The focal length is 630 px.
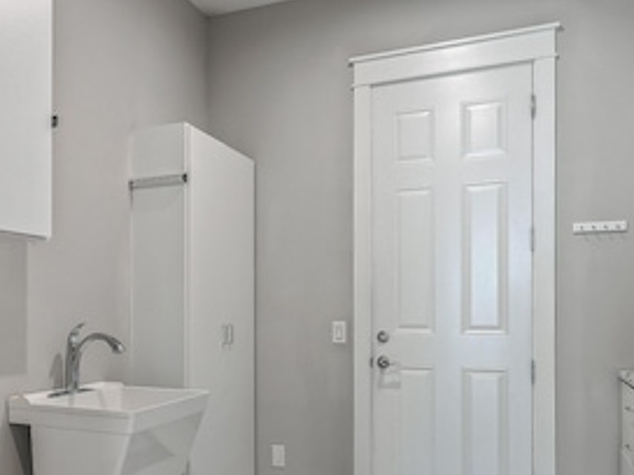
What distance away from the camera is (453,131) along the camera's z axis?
340 cm

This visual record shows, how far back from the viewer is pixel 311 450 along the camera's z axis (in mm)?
3431

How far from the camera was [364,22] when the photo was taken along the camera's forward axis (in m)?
3.66

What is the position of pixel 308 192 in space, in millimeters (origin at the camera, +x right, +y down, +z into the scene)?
(-70, -238, 3639)

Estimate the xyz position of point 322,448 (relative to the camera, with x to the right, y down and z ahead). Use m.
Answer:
(0.02, 1.18, 3.41)

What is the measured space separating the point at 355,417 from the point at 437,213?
3.79 feet

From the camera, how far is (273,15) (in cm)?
384

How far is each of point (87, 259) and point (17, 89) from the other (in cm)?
87

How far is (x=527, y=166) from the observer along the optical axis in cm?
327

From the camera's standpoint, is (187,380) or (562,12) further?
(562,12)

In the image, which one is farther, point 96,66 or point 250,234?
point 250,234

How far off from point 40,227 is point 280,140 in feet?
6.30

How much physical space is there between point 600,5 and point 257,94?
68.6 inches

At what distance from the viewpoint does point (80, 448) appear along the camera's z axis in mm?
2000

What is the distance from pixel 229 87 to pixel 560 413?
8.34 ft

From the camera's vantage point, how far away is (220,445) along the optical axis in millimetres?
3080

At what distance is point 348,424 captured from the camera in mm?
3397

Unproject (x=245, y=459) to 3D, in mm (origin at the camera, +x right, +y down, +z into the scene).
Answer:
(-406, 1253, 3369)

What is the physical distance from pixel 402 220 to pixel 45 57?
1.95 meters

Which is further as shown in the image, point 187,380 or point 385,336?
point 385,336

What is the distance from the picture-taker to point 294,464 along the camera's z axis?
344 centimetres
